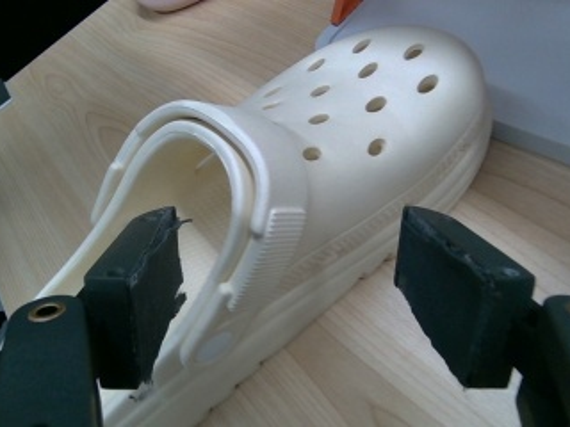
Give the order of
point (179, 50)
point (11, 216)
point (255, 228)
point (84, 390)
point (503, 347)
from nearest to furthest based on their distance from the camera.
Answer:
point (84, 390), point (503, 347), point (255, 228), point (11, 216), point (179, 50)

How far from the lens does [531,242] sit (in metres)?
0.180

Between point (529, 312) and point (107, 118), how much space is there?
315 millimetres

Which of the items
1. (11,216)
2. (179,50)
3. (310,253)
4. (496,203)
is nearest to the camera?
(310,253)

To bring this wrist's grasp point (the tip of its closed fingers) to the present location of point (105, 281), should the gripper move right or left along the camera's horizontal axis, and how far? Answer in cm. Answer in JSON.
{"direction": "left", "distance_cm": 3.2}

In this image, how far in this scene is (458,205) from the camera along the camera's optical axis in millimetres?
197

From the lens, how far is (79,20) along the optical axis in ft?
1.400

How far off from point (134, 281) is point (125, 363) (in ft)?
0.053

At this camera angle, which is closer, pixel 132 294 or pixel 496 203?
pixel 132 294

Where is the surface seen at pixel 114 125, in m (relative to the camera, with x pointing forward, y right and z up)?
(0.299, -0.136, 0.070)

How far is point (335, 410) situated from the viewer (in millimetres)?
165

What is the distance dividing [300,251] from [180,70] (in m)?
0.232

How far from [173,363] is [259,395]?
2.20 inches

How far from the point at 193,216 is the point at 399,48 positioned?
14.4cm

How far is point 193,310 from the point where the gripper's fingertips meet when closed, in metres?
0.044

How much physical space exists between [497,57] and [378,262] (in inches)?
5.51

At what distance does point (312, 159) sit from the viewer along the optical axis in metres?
0.146

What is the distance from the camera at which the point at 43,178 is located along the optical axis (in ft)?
0.953

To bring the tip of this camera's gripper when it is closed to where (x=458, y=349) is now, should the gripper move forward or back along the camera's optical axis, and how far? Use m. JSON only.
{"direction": "back", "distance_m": 0.034}

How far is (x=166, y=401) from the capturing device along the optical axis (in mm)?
147

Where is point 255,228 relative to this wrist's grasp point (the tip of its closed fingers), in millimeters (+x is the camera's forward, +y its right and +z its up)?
(1, -9, 2)

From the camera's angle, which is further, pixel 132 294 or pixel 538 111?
pixel 538 111

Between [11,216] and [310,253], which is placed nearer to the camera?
[310,253]

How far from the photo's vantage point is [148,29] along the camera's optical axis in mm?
356

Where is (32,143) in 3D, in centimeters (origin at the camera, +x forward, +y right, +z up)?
(31.7, -21.7, 6.1)

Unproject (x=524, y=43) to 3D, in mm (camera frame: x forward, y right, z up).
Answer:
(225, 133, 95)

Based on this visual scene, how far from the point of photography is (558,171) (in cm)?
19.3
